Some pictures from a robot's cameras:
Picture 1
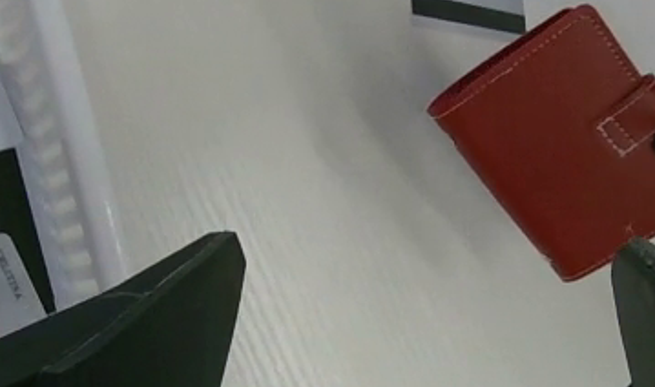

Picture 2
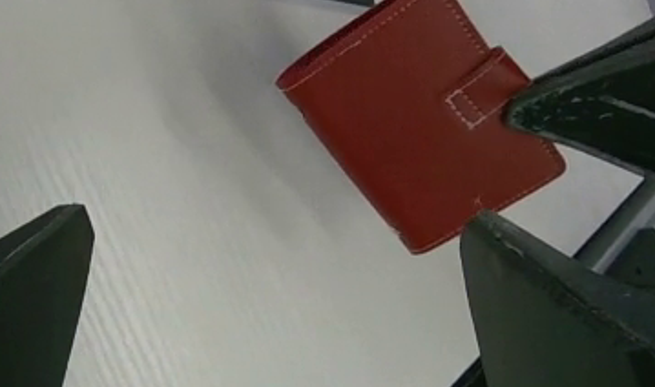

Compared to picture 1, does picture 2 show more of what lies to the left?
no

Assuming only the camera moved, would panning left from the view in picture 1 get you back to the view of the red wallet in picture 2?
no

